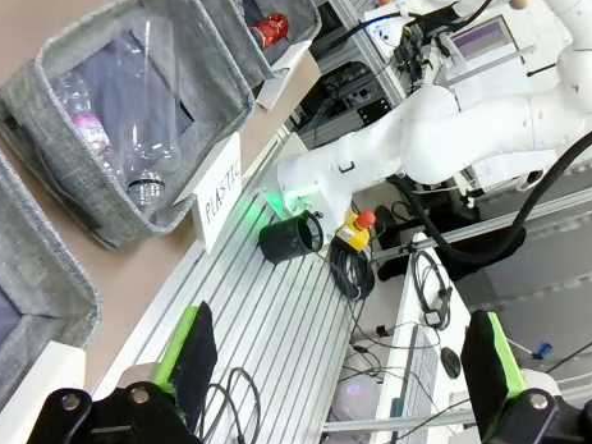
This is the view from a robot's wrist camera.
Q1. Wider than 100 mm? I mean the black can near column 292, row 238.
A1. No.

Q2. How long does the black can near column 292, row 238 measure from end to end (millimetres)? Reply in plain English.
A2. I'd say 122 mm.

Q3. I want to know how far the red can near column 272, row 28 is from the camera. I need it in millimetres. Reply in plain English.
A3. Close to 827 mm.

